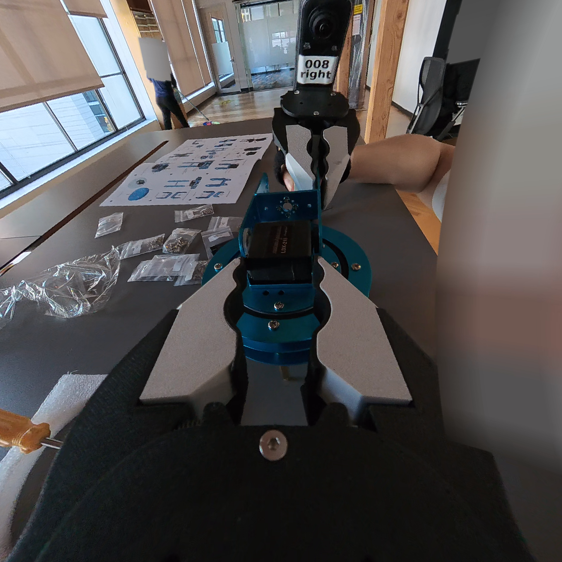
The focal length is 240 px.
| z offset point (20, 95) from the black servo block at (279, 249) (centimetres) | 279 |
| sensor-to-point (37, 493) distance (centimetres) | 15 |
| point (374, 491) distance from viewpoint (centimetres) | 4 |
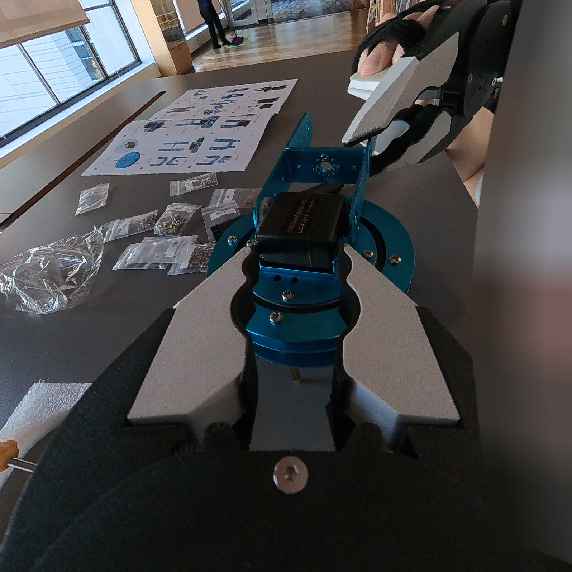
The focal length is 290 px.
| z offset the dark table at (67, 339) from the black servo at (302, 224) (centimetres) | 11 |
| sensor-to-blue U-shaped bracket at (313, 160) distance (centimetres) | 18 |
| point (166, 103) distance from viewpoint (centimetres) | 68 |
